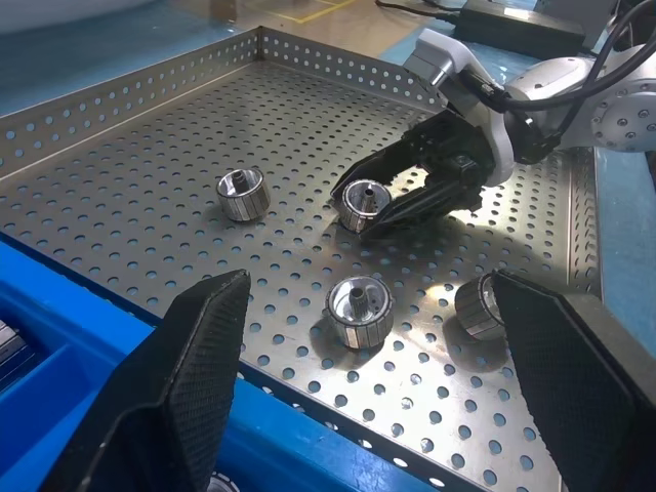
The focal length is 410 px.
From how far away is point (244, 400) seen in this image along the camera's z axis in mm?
133

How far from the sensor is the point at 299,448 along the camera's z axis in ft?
0.409

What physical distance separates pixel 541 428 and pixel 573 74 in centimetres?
25.8

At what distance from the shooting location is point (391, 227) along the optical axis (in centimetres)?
27.6

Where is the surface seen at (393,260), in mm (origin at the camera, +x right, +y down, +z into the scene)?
(44, 8, 274)

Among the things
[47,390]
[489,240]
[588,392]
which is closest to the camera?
[588,392]

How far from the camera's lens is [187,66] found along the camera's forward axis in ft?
1.340

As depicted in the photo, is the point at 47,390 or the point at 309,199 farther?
the point at 309,199

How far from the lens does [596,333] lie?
0.221 feet

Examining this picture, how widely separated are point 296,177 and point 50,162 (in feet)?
0.632

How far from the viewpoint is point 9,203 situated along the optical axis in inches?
10.74

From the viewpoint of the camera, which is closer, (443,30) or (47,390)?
(47,390)

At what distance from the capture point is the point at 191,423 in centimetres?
6.6

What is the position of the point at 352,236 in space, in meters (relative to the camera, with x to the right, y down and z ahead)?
(0.017, -0.009, 0.287)

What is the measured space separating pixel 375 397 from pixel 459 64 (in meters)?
0.195

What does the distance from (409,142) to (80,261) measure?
0.771 ft

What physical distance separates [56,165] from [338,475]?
1.032 ft

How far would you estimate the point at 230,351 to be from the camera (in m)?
0.087

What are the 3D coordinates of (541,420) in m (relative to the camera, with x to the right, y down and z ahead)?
(0.043, 0.035, 0.080)

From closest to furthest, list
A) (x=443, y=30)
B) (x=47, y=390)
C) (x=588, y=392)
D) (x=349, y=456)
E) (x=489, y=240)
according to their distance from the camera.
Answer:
(x=588, y=392)
(x=349, y=456)
(x=47, y=390)
(x=489, y=240)
(x=443, y=30)

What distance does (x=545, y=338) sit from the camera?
0.079 meters

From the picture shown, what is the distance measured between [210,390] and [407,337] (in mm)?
170
